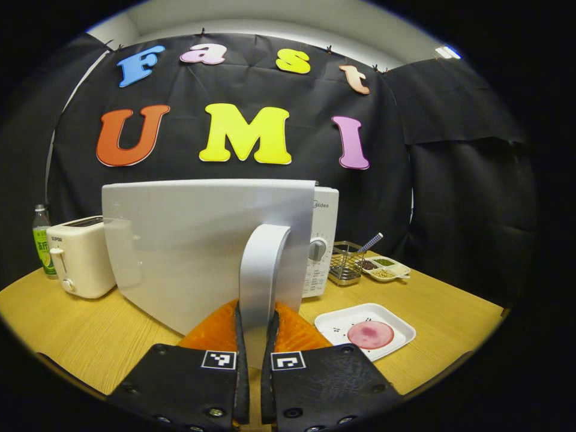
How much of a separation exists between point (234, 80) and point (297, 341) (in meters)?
0.931

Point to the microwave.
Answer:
[321, 240]

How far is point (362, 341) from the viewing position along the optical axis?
0.214 m

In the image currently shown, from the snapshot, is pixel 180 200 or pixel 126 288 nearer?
pixel 180 200

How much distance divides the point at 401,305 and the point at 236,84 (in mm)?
1001

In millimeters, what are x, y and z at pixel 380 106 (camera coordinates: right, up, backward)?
(565, 708, -844)

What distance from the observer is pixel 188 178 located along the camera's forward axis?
23.07 inches

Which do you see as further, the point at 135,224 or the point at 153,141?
the point at 153,141

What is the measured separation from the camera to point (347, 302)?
343mm

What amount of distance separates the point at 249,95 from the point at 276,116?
159 millimetres

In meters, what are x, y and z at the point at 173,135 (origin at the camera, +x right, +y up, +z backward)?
(-0.401, 0.338, -0.549)

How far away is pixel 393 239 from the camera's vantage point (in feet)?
3.017

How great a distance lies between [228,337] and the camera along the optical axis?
81mm

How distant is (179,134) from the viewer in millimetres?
557

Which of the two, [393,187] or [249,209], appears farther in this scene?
[393,187]

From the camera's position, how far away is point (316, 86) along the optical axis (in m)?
0.729

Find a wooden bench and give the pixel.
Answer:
(436, 300)

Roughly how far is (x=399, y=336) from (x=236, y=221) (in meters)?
0.318

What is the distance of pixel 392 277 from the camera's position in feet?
1.420
